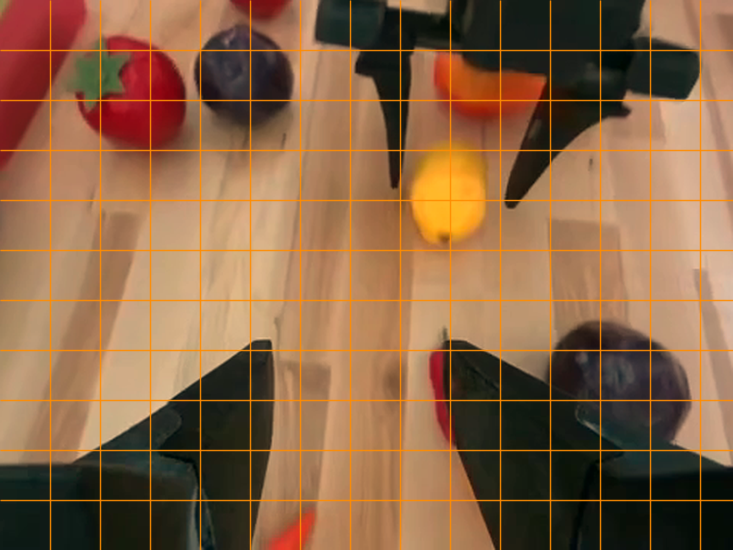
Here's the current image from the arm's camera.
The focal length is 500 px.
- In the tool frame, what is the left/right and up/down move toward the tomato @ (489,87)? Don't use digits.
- right by ten centimetres, then up by six centimetres
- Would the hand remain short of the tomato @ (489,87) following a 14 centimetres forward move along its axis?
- yep
